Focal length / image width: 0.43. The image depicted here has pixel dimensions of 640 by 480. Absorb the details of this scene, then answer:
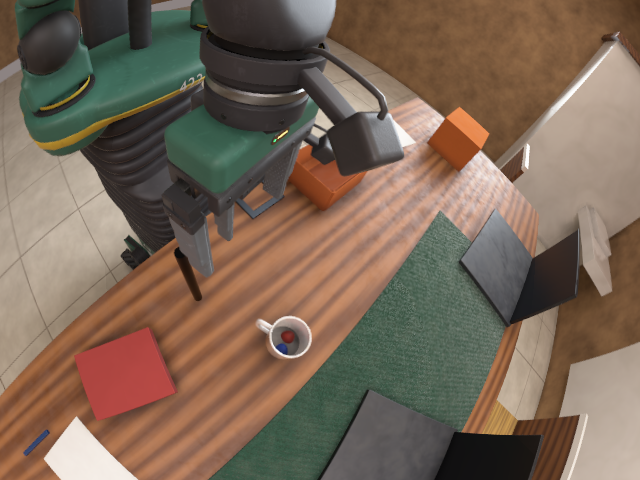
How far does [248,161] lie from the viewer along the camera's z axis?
148mm

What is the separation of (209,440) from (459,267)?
0.942 metres

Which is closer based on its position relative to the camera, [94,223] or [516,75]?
[94,223]

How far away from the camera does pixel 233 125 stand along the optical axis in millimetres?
133

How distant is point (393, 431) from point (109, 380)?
0.689m

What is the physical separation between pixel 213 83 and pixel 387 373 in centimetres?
72.9

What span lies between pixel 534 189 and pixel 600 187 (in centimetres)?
82.9

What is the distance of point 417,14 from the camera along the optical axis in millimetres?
2487

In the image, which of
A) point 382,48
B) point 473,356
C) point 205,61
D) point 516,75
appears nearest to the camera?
point 205,61

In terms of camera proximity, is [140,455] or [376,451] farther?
[376,451]

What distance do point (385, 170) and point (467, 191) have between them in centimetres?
46.5

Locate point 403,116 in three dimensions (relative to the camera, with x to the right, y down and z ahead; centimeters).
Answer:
(44.2, -65.3, 130.5)

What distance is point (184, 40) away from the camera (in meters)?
0.421

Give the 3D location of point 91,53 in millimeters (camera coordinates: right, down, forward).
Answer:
(-483, -394, 337)

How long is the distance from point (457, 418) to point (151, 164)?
3.649 feet

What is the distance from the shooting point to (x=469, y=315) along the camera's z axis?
2.697ft

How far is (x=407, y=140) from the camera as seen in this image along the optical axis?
3.905ft

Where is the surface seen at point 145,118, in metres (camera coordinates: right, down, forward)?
(-0.371, -0.258, 0.462)

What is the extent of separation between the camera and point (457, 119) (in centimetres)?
113.4

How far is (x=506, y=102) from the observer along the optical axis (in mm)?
2506

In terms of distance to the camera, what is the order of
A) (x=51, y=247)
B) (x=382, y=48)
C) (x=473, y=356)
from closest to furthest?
(x=473, y=356) < (x=51, y=247) < (x=382, y=48)

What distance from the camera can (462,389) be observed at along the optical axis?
2.247ft

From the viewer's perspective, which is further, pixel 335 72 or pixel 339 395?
pixel 335 72
